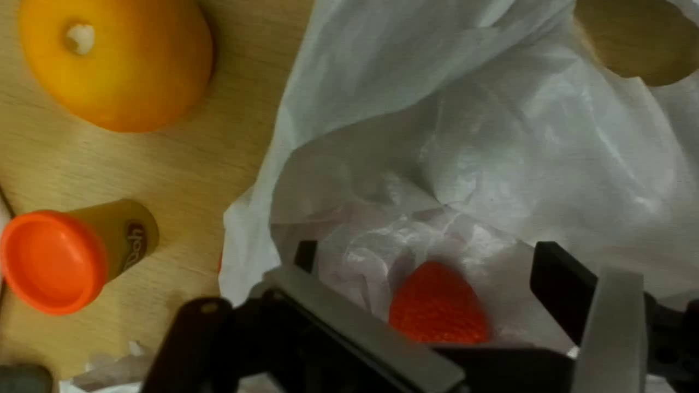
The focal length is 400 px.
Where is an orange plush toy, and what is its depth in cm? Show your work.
Position in the image: (438, 315)
Opposite edges: (392, 300), (479, 303)
Size in the image = √((479 − 392)² + (303 − 300)²) = 87 px
True size ≈ 4.2 cm
Depth = focal length × true size / size in the image = 400 × 4.2 / 87 = 19.3 cm
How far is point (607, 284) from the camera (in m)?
0.125
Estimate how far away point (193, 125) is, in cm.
21.6
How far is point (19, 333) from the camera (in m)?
0.279
